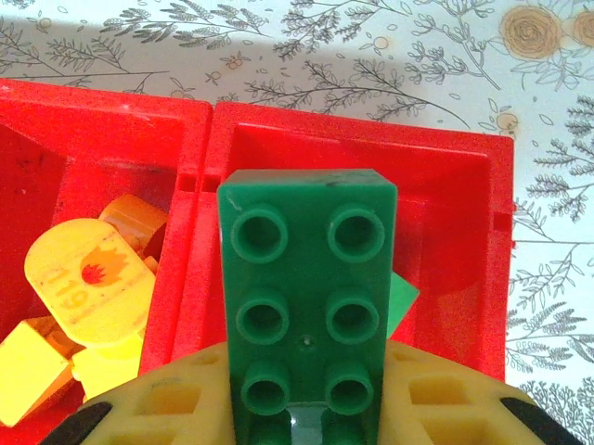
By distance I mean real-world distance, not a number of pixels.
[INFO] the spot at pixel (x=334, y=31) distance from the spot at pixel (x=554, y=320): 22.1 centimeters
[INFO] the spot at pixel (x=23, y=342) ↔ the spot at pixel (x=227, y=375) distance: 15.7 centimeters
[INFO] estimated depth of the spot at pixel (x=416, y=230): 20.9 centimeters
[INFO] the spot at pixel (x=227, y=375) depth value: 7.3 centimeters
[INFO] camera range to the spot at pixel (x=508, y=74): 23.0 centimeters
